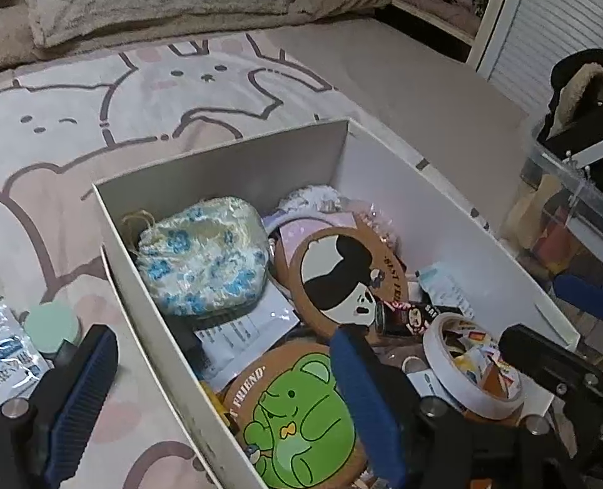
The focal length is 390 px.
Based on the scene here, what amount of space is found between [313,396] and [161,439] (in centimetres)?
12.4

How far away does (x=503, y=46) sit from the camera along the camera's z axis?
85.5 centimetres

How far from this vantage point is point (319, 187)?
15.84 inches

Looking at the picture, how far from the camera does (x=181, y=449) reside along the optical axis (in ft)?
0.780

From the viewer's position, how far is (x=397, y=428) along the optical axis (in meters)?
0.077

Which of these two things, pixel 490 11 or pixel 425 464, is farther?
pixel 490 11

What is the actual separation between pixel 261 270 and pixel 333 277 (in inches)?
2.40

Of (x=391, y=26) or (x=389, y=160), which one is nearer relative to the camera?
(x=389, y=160)

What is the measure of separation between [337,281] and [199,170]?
138 millimetres

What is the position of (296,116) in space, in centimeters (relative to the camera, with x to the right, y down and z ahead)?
(-0.4, -19.6, 57.1)

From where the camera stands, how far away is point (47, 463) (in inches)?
2.16

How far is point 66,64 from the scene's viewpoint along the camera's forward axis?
0.537 meters

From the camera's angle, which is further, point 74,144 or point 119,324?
point 74,144

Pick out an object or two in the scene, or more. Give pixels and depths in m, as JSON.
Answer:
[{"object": "foil sachet", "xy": [3, 360], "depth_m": 0.221}, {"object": "green-bear coaster", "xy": [300, 426], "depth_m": 0.195}, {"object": "white box", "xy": [225, 167], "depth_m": 0.312}, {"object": "mint-green round", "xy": [51, 326], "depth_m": 0.256}, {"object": "floral pouch", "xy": [203, 257], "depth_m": 0.256}, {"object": "panda coaster", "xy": [341, 282], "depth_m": 0.277}]

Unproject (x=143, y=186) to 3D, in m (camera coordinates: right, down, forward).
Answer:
(-0.116, -0.043, 0.267)

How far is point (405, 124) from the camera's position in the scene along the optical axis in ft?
2.081

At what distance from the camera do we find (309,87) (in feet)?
2.088

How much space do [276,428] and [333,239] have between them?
14.8 centimetres
